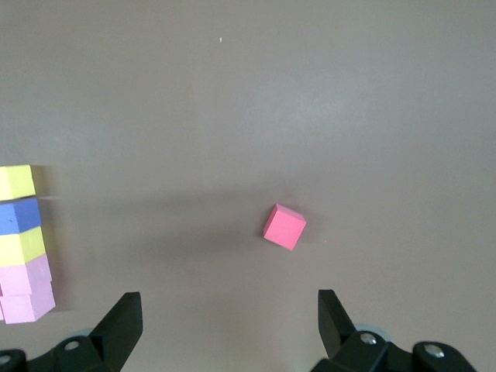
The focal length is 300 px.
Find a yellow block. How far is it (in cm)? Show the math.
Location: (19, 248)
Edge pixels: (17, 234), (24, 263)
Size in the image = √((24 - 17)² + (263 - 234)²) = 30 px
True size ≈ 6.0 cm
Distance from the camera = focal length × true size / size in the image = 300 × 6.0 / 30 = 60.0 cm
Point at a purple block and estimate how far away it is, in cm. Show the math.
Location: (19, 278)
Edge pixels: (20, 265), (28, 294)
Size in the image = √((28 - 20)² + (294 - 265)²) = 30 px
True size ≈ 6.2 cm
Distance from the camera = focal length × true size / size in the image = 300 × 6.2 / 30 = 62.0 cm
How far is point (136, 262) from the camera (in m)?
0.641
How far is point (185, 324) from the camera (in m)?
0.657
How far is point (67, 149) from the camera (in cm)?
61.2
